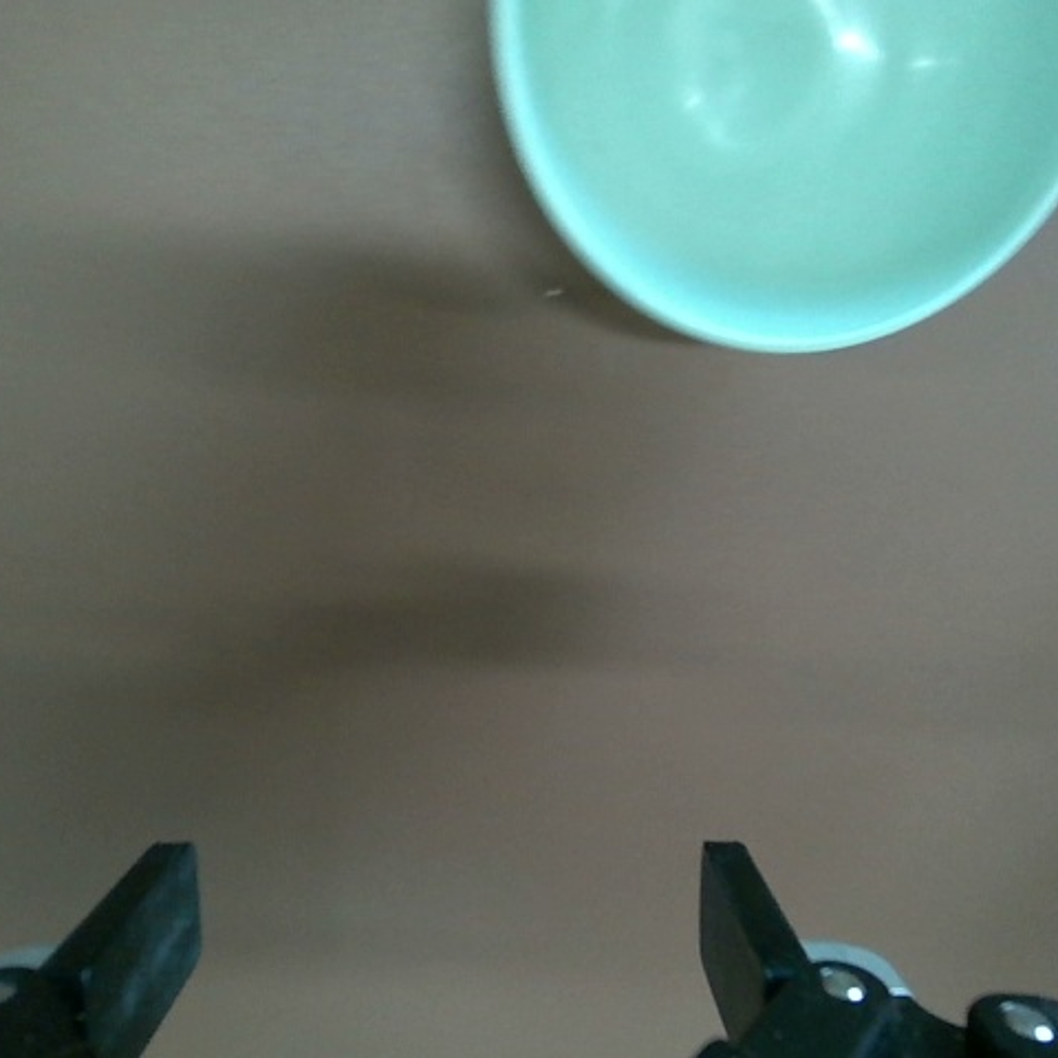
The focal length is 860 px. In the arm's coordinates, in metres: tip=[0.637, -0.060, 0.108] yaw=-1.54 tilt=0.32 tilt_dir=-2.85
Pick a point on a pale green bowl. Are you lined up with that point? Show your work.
Pale green bowl: at (785, 175)
Spot straight below the gripper: (439, 597)
Gap right in the picture ≈ 0.093 m
Gap up in the picture ≈ 0.121 m
Picture right, in the arm's axes = (cos(yaw), sin(yaw)) = (cos(-1.54), sin(-1.54)) = (0.031, -1.000)
Picture up, in the arm's axes = (-sin(yaw), cos(yaw)) = (1.000, 0.031)
Move = gap right · picture right + gap up · picture up = 0.093 · (0.031, -1.000) + 0.121 · (1.000, 0.031) = (0.124, -0.089) m
New position = tip + move = (0.637, -0.060) + (0.124, -0.089) = (0.761, -0.149) m
Distance to move = √(0.124² + (-0.089)²) = 0.153 m
Lined up (within 0.02 m)? 0.153 ≥ 0.02, so no
